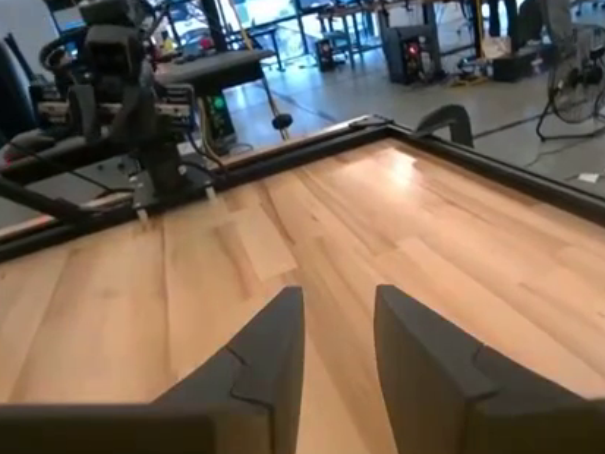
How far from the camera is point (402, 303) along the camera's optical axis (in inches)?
3.67

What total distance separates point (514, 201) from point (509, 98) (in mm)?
3714

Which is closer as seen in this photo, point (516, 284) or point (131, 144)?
point (516, 284)

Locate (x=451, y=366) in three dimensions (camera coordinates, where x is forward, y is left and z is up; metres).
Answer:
(0.069, -0.022, -0.020)

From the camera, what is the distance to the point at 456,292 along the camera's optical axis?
38.4 cm

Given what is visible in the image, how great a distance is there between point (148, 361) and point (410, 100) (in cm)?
441.4

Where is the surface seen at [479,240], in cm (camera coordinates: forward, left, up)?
(44.4, -16.5, -1.3)

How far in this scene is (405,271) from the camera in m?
0.427

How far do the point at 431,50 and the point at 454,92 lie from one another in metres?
0.795

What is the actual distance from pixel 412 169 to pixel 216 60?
2.820 ft

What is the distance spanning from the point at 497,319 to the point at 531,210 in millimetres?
179

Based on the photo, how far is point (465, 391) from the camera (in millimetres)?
63

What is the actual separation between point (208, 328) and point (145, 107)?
28.1 cm

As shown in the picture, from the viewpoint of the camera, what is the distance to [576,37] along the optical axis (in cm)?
278.2

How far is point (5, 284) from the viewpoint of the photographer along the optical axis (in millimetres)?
612

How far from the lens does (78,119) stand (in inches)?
21.06

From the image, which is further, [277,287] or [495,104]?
[495,104]

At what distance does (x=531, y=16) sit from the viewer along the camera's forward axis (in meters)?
4.244

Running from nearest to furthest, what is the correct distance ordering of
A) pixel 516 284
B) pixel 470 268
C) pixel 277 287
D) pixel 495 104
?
pixel 516 284
pixel 470 268
pixel 277 287
pixel 495 104

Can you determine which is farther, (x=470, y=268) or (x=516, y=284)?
(x=470, y=268)

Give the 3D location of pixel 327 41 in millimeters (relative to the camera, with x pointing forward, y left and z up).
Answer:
(5446, -286, 2132)

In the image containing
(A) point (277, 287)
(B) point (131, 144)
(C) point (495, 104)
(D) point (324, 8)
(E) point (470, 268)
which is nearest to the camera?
(E) point (470, 268)

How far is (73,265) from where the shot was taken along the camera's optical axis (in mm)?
619
